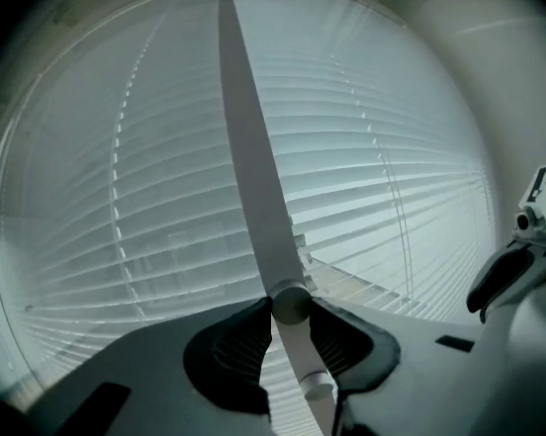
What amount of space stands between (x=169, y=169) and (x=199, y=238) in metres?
0.07

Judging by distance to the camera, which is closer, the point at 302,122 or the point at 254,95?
the point at 254,95

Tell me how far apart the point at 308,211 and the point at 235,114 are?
114 mm

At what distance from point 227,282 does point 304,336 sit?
80mm

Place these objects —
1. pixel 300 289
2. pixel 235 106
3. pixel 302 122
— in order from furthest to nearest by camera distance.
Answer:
pixel 302 122 → pixel 235 106 → pixel 300 289

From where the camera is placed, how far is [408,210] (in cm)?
16.8

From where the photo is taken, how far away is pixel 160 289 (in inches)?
4.61

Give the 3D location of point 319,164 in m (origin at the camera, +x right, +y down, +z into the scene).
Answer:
(0.051, -0.060, 0.155)

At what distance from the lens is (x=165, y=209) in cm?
12.2

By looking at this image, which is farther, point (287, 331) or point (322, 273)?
point (322, 273)

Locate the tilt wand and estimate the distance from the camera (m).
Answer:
(254,171), 0.113 m

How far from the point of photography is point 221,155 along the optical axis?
129mm

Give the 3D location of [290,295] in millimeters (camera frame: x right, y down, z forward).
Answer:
(11, 52, 93)

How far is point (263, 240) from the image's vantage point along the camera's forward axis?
110 mm

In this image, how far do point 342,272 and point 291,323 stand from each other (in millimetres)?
87

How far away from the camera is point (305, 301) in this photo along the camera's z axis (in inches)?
3.62

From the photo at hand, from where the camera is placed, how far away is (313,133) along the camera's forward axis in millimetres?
157

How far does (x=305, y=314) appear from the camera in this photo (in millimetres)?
91
